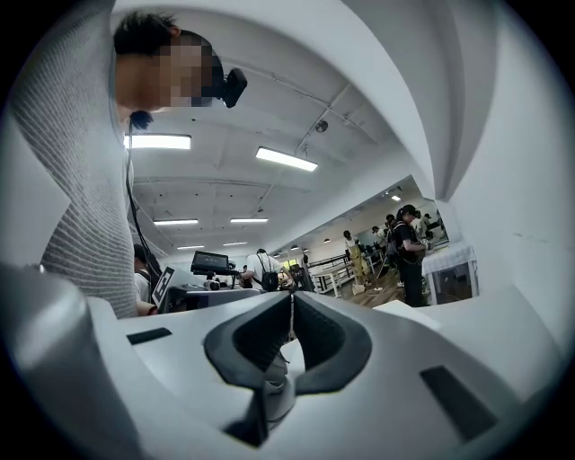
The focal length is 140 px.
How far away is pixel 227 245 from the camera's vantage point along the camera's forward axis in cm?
599.8

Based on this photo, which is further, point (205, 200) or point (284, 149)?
point (205, 200)

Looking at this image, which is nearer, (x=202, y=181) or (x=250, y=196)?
(x=202, y=181)

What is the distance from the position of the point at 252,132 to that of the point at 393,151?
9.200ft

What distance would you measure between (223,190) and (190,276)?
4.121 metres

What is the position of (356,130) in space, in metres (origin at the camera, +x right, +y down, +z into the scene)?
(1.325, -1.895, 2.199)

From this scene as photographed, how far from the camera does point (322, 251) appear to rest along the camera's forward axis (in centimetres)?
526.0

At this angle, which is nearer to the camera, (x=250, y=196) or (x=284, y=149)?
(x=284, y=149)

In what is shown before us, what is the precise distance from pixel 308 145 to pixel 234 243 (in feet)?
16.754

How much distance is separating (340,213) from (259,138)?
2620 millimetres

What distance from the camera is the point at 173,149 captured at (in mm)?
1877

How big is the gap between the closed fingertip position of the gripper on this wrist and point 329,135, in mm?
2918

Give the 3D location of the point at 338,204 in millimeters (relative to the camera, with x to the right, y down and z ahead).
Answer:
(1322, -594, 3515)

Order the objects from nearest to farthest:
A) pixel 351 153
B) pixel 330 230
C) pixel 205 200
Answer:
pixel 351 153, pixel 205 200, pixel 330 230

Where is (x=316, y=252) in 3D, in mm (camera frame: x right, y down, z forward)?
(1112, 1037, 5373)

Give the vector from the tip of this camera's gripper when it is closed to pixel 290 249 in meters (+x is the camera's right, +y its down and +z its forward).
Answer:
(0.064, 0.857, 5.221)

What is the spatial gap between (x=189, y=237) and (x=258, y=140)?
5.930 meters

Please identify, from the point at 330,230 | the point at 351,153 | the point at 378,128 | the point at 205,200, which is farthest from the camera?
the point at 330,230

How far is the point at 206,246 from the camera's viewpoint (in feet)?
19.207

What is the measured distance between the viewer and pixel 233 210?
5.010m

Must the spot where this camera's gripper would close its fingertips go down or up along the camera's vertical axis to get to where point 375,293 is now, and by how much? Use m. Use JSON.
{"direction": "down", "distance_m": 1.508}

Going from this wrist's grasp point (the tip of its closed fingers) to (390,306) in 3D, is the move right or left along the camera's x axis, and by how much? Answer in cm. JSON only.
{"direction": "right", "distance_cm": 30.6}

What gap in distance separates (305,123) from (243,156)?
142.9 centimetres

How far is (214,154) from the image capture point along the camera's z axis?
2.332 metres

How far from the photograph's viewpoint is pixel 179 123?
1.461 m

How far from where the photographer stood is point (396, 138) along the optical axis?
2.061 meters

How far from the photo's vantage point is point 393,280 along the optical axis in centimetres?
292.0
